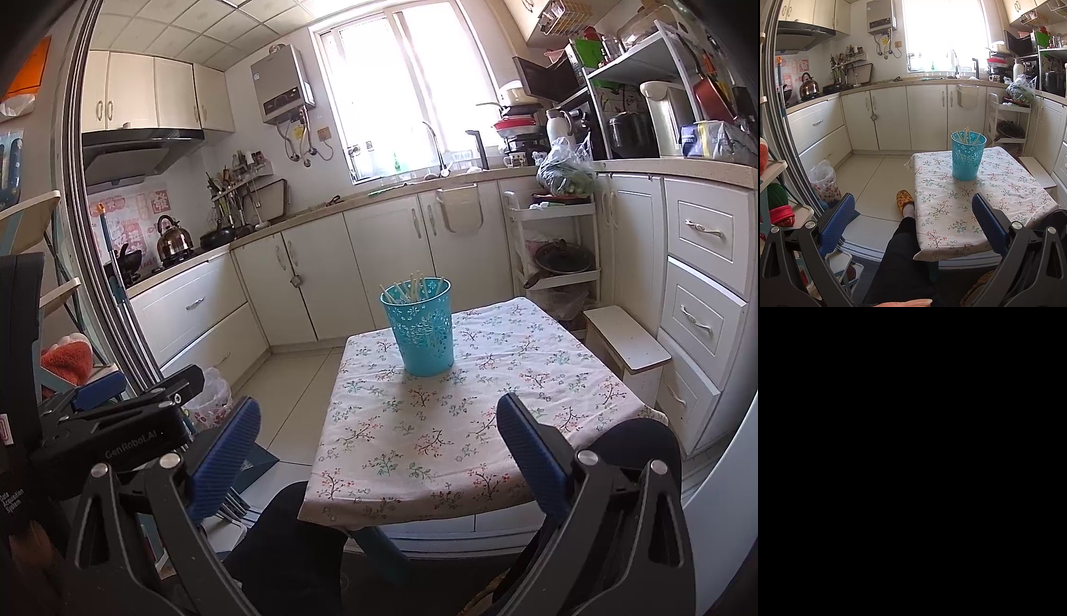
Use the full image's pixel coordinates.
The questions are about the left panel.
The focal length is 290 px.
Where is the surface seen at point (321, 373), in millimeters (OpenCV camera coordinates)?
(-309, 298, 1476)

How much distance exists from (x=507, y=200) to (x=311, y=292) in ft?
3.576

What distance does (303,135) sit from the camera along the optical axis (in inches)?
64.63

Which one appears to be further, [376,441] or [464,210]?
[464,210]

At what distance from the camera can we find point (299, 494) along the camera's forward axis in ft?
1.266

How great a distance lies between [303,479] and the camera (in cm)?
85.7

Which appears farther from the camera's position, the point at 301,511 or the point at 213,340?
the point at 213,340

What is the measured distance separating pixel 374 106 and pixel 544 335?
1.804 m

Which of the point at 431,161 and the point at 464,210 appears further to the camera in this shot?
the point at 431,161

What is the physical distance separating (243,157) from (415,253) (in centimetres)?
147.5

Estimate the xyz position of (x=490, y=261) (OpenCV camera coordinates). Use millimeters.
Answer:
(515, -261, 1283)

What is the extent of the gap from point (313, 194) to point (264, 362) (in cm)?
116.3

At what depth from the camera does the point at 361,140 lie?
1.681 meters

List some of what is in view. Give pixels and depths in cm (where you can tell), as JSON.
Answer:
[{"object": "white drawers", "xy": [705, 294]}, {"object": "cup", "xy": [419, 328], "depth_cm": 49.6}, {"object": "low white stool", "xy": [625, 341], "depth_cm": 64.4}]

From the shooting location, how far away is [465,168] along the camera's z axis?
59.70 inches

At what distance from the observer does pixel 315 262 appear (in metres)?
1.477

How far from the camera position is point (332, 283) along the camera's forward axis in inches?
59.39

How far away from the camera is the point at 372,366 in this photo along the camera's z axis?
24.50 inches
